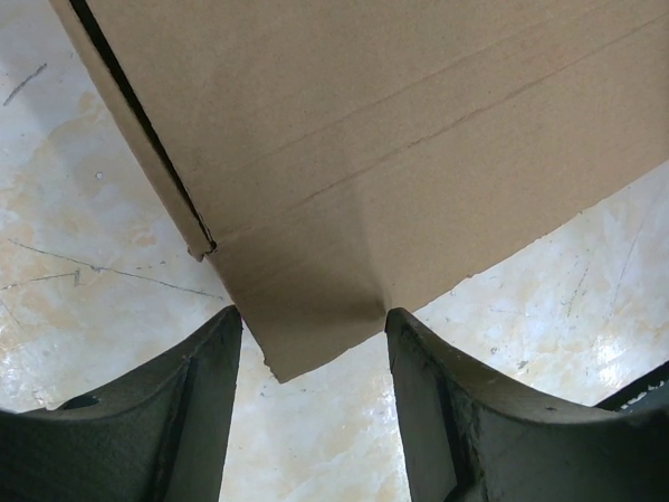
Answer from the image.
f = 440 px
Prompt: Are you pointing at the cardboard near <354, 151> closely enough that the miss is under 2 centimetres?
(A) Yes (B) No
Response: B

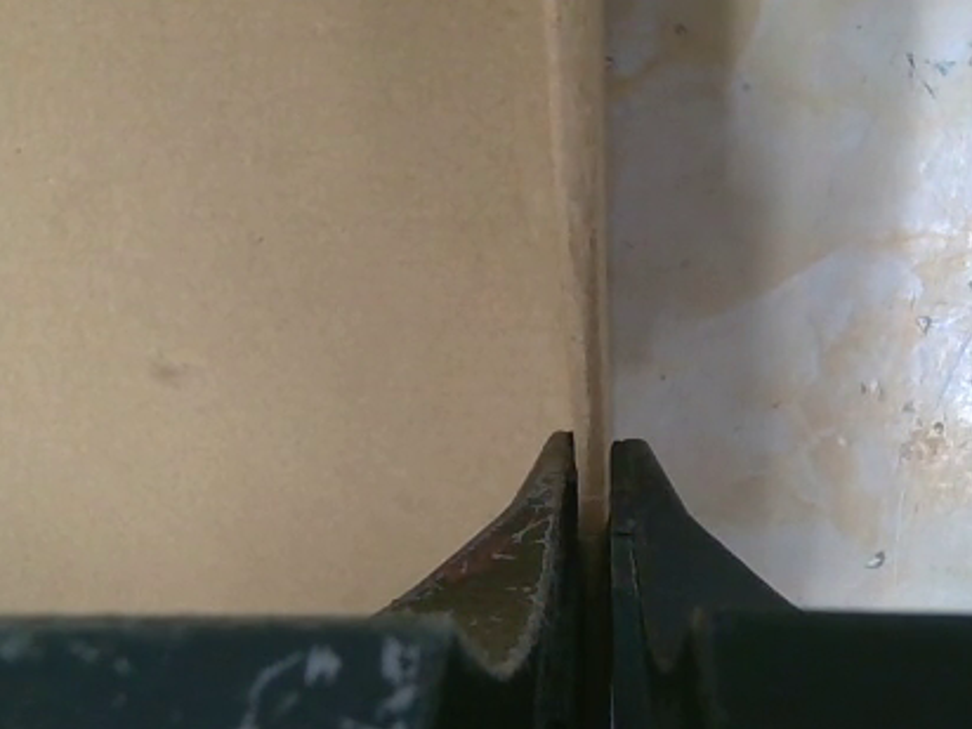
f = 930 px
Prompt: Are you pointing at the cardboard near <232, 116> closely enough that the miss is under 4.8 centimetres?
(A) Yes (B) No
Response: B

